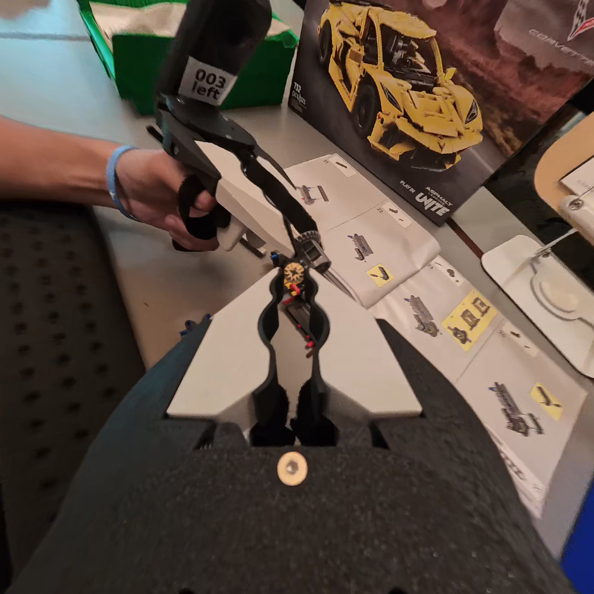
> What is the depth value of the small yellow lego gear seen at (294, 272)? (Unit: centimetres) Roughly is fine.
15 centimetres
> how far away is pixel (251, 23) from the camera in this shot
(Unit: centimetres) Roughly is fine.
17 centimetres
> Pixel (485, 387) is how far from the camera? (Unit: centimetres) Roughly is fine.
30 centimetres
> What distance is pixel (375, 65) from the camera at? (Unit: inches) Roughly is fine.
14 inches
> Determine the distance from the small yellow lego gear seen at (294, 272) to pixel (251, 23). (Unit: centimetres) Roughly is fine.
17 centimetres
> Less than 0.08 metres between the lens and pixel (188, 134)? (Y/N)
N
